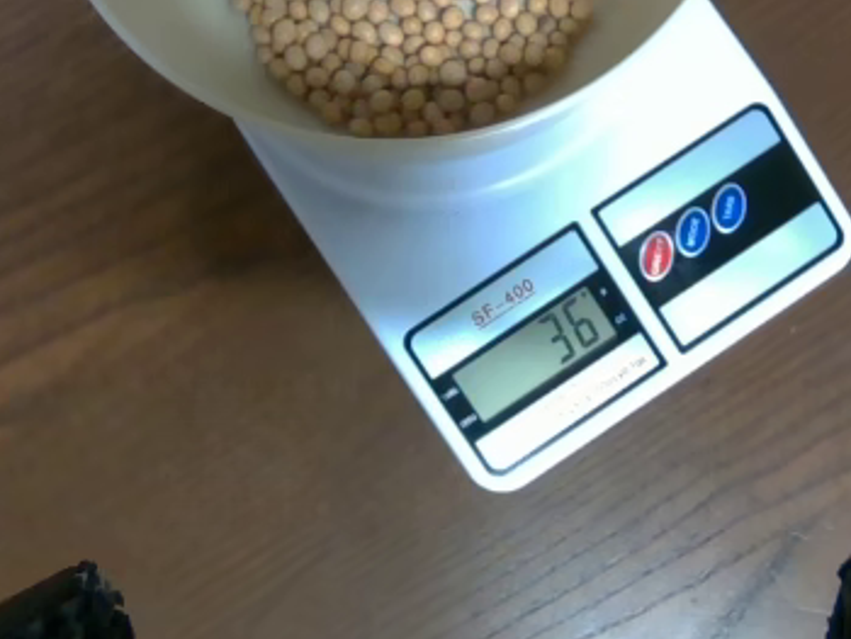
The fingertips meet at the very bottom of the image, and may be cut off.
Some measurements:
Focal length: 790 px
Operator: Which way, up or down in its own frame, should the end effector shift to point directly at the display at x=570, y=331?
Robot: Down
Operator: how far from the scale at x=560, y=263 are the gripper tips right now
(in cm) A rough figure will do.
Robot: Approx. 17 cm
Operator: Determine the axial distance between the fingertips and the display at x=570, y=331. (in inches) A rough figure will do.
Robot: Approx. 6 in
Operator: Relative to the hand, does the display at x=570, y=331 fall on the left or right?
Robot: Right
